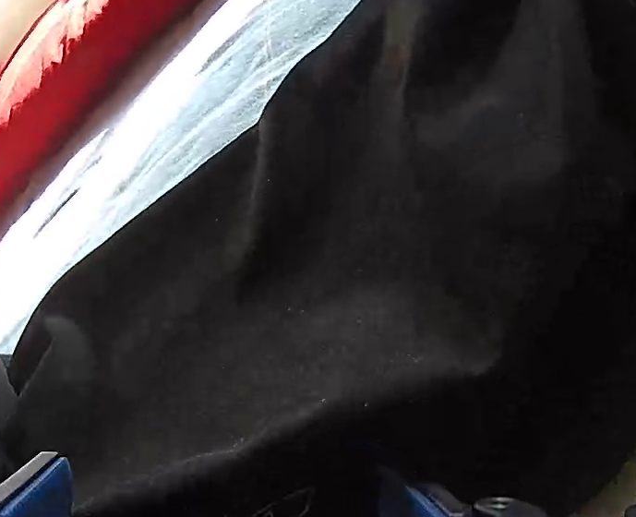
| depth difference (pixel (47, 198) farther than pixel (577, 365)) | 55.0 centimeters |
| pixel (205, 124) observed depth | 44.1 centimeters |
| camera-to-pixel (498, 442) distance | 14.1 centimeters |
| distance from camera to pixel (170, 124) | 50.2 centimeters |
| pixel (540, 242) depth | 13.9 centimeters |
